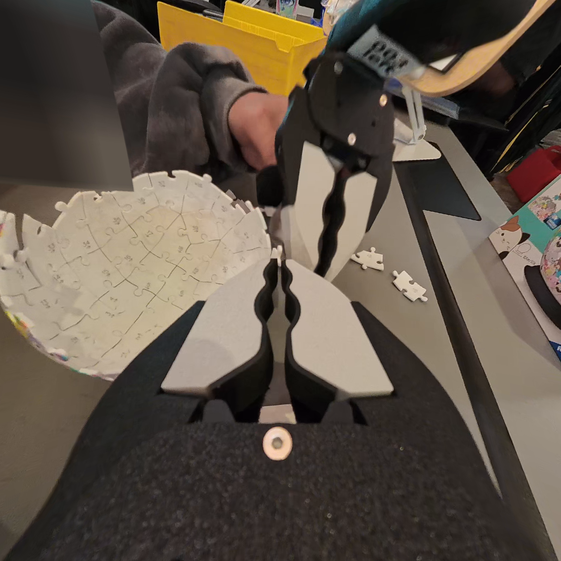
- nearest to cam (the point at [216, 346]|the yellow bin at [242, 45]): the point at [216, 346]
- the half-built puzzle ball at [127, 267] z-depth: 17.4 cm
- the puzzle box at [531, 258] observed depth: 26.6 cm
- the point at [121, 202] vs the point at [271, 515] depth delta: 12.0 cm
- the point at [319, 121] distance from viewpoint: 14.6 cm
